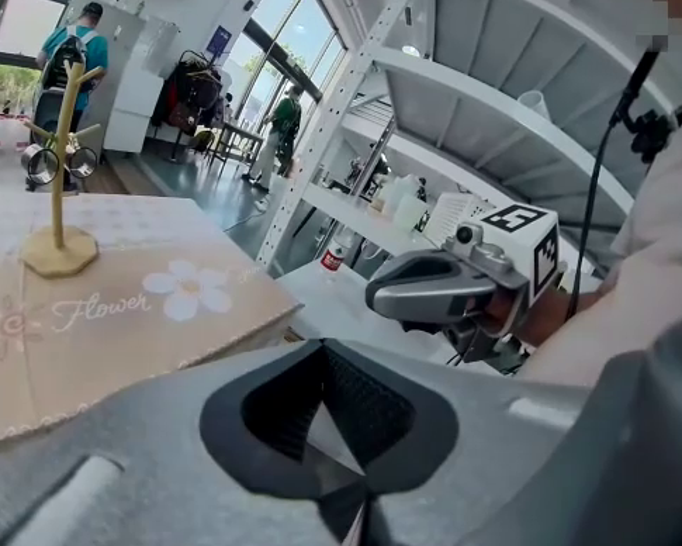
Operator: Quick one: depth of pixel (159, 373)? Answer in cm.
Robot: Around 23.3 cm
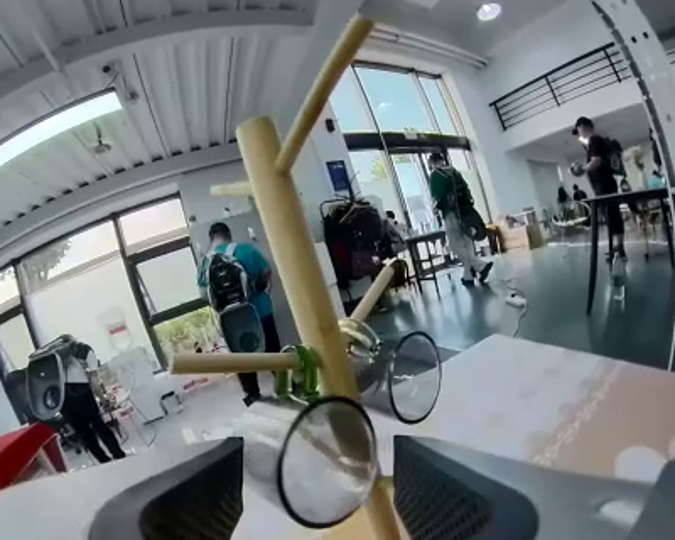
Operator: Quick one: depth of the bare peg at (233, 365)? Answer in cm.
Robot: Around 8.9 cm
